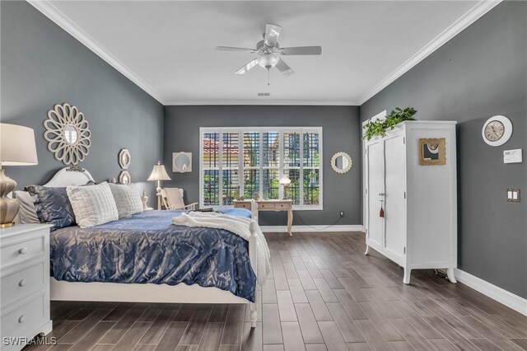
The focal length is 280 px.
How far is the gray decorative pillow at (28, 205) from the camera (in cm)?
245.1
